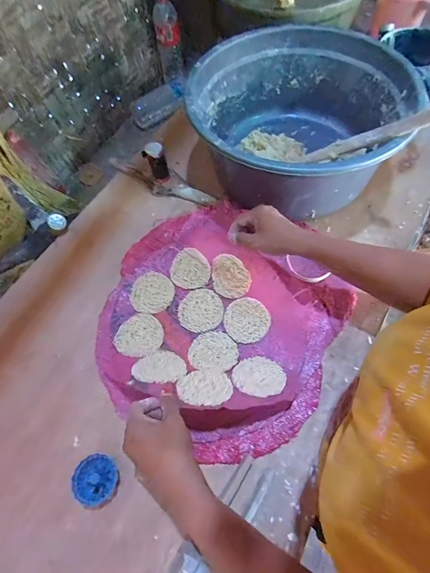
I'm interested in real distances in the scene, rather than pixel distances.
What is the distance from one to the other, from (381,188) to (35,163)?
786 millimetres

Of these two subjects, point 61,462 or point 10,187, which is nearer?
point 61,462

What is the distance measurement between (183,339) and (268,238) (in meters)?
0.222

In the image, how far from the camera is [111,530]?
0.442 metres

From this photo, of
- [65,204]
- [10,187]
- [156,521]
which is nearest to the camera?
[156,521]

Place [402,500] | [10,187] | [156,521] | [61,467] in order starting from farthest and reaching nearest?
[10,187]
[61,467]
[156,521]
[402,500]

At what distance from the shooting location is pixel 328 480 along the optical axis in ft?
1.012

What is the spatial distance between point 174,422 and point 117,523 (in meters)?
0.192

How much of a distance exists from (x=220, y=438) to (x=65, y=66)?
0.876 meters

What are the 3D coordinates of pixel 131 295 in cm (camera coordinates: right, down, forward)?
(-15.4, 1.7, 60.7)

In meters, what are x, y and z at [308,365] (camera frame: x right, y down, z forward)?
(0.154, 0.130, 0.522)

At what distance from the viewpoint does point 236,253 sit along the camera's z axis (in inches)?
21.46

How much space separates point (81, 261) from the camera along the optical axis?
27.06 inches

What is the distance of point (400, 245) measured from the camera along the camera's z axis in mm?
618

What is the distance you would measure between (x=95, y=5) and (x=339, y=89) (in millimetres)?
602

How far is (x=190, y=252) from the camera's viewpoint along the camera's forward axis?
0.622 m

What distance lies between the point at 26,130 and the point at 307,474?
0.887m

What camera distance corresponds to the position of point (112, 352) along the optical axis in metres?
0.542

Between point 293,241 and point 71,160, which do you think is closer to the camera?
point 293,241

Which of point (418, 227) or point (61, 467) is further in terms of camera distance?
point (418, 227)

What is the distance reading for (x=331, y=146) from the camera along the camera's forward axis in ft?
1.923

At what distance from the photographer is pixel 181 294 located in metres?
0.600

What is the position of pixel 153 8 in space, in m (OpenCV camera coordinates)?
(-0.165, -0.756, 0.902)
